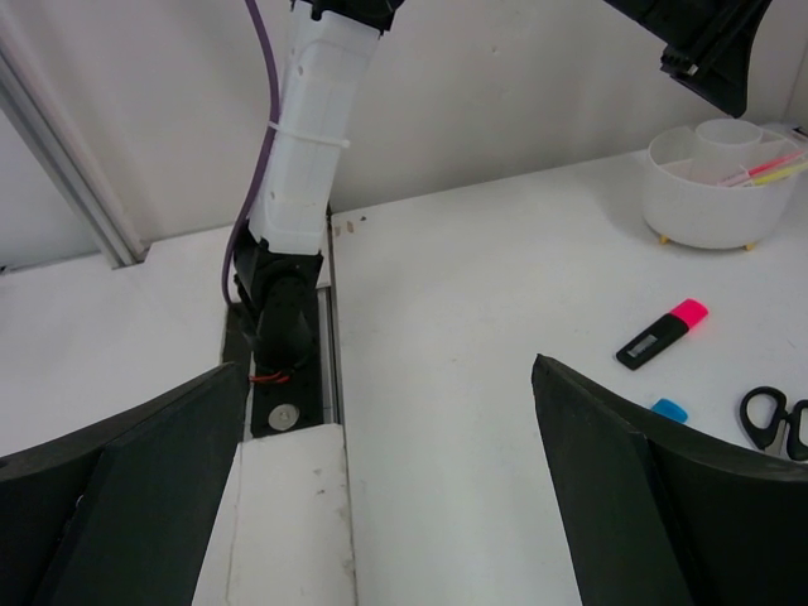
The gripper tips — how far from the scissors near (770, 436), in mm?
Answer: 389
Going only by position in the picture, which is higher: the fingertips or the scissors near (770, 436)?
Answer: the fingertips
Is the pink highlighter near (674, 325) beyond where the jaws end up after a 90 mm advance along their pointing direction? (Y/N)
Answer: Y
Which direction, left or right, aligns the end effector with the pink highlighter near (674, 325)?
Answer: right
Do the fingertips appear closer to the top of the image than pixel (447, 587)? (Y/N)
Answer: Y
